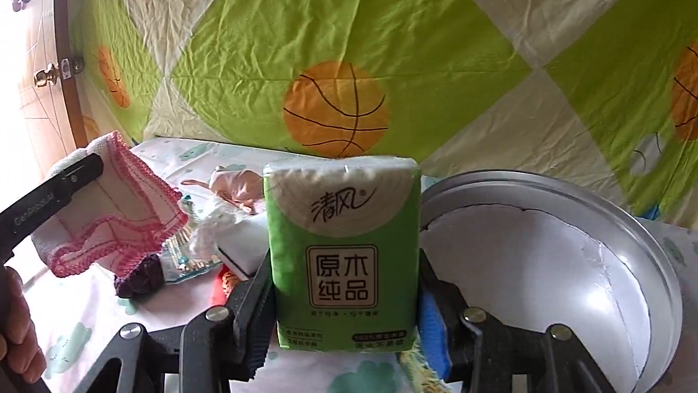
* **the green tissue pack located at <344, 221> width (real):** 4.7 cm
